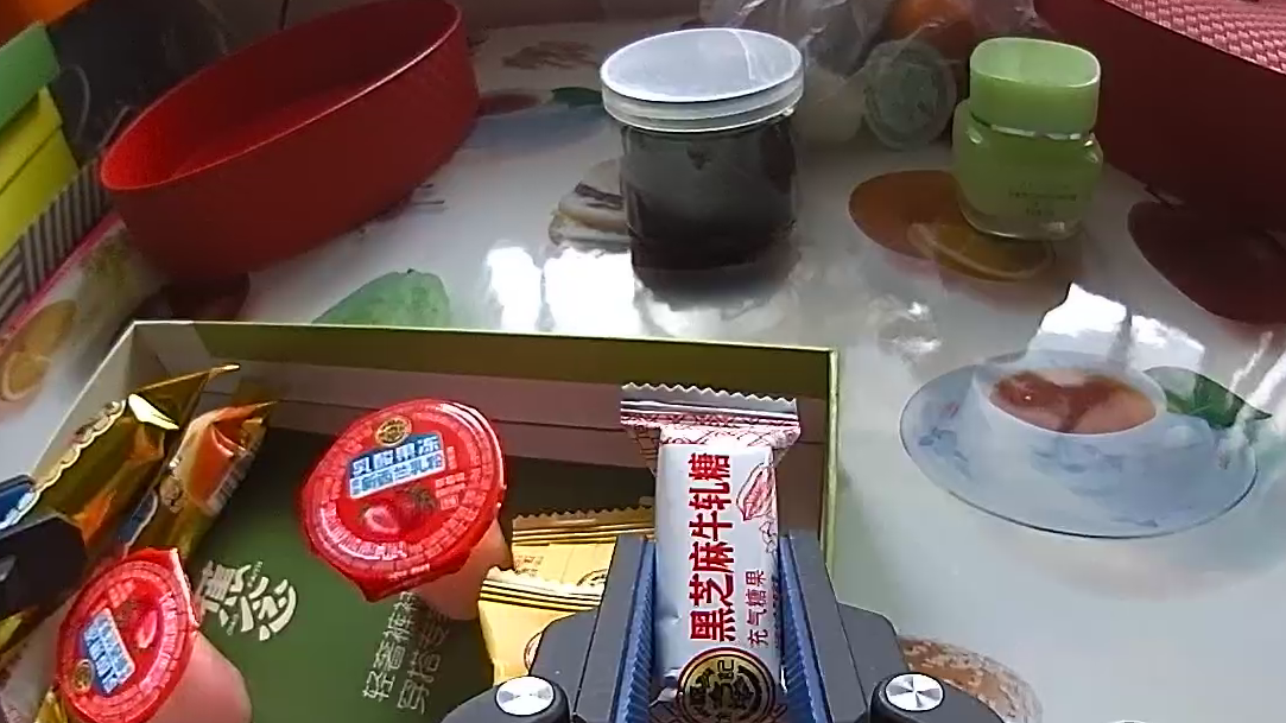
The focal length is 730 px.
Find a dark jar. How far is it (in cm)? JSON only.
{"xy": [701, 105], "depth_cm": 21.7}
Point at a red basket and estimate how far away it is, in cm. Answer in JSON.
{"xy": [318, 126], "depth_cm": 25.4}
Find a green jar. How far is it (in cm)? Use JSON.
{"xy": [1024, 126], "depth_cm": 22.0}
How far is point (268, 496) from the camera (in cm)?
19.0
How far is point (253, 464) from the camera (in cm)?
19.9
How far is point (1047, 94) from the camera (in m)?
0.21
